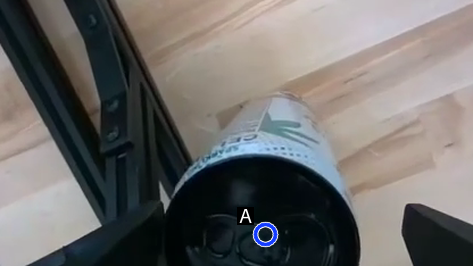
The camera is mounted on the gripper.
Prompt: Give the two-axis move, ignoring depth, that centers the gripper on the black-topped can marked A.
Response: 6 millimetres left and 0 millimetres down.

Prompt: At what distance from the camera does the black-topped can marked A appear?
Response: 101 millimetres.

